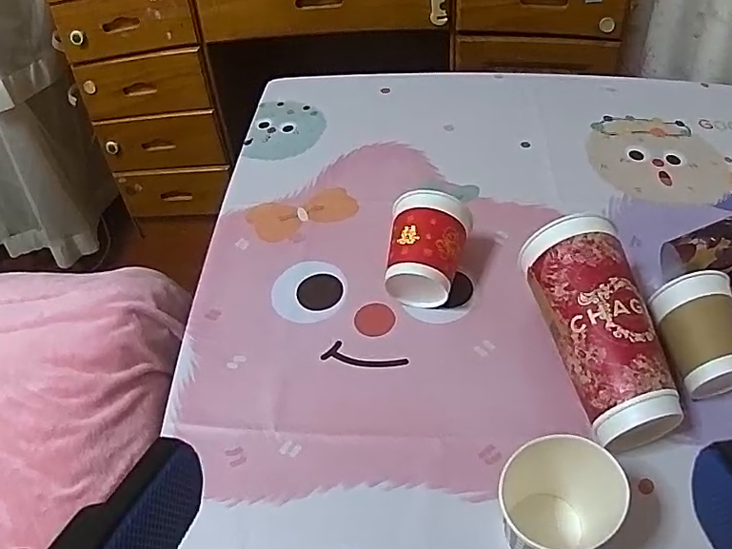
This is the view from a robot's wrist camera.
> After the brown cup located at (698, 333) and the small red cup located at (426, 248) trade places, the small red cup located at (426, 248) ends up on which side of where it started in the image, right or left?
right
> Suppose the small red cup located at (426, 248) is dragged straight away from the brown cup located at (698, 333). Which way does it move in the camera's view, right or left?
left
